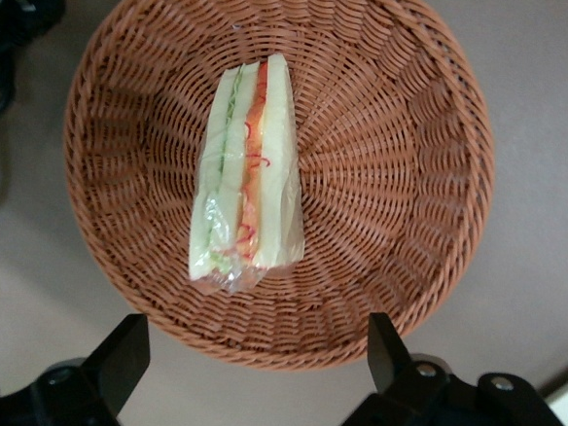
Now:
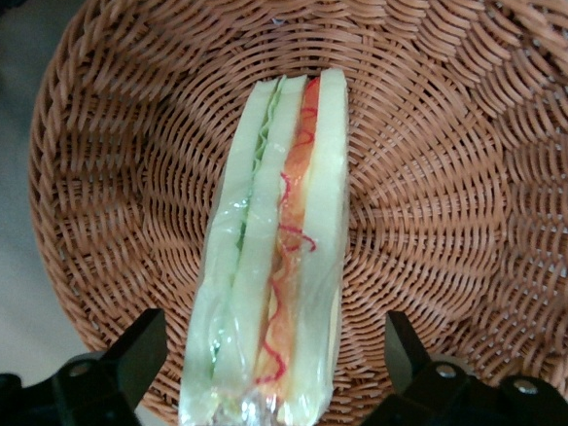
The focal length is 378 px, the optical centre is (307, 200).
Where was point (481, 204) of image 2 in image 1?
[396, 143]
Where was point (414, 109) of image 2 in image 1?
[339, 78]
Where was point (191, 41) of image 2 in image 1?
[175, 46]
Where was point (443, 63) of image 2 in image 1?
[355, 44]
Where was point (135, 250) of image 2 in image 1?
[144, 212]
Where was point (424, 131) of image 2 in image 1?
[347, 94]
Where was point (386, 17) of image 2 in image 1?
[310, 16]
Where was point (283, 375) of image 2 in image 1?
[253, 236]
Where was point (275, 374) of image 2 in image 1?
[248, 236]
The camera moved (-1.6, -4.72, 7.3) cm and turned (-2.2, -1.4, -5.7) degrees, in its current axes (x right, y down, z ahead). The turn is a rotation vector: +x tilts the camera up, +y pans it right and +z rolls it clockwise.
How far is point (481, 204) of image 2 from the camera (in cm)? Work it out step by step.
Match in image 1: (396, 143)
Lens distortion: small
With the camera's turn undone = (396, 143) rotated by (2.2, 1.4, 5.7) degrees = (412, 137)
Disparity in x = 412 - 481 = -69 px
Pixels from centre = 412 - 307 = 105 px
Depth = (focal length · move right - pixels from centre · move ahead) / disparity = (378 · (-1.6) - 105 · 7.3) / (-69) = (-604.8 - 766.5) / (-69) = -1371.3 / (-69) = 19.9 cm
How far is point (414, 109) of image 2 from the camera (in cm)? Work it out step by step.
Match in image 1: (339, 78)
Lens distortion: small
With the camera's turn undone = (339, 78) rotated by (2.2, 1.4, 5.7) degrees = (362, 66)
Disparity in x = 362 - 414 = -52 px
Pixels from centre = 362 - 307 = 55 px
Depth = (focal length · move right - pixels from centre · move ahead) / disparity = (378 · (-1.6) - 55 · 7.3) / (-52) = (-604.8 - 401.5) / (-52) = -1006.3 / (-52) = 19.4 cm
